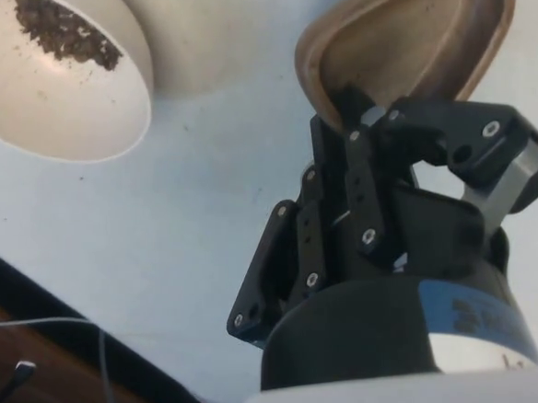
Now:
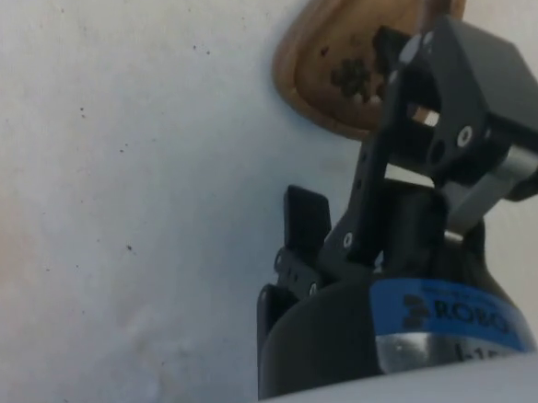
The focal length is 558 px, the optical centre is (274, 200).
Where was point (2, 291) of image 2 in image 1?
[233, 90]
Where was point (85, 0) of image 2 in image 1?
out of view
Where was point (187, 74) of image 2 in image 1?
out of view
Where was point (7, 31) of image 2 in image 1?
out of view
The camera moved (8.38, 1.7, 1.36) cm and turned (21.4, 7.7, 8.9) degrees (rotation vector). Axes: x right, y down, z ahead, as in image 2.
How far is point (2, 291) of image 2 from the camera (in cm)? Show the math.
Match in image 1: (233, 90)
Lens distortion: small
With the camera's turn undone = (233, 90) rotated by (-21.4, -7.7, -8.9) degrees = (155, 314)
Shift in x = 155 - 2 = 153 px
Pixels from centre = 155 - 274 = -119 px
Depth = (focal length * move right - pixels from centre * move ahead) / shift = (558 * 8.38 - (-119) * 1.36) / 153 = (4676.04 - (-161.84)) / 153 = 4837.88 / 153 = 31.6 cm
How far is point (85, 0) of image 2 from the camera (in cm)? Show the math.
Match in image 1: out of view, so can't triangulate
Depth by eye ≈ 24.2 cm
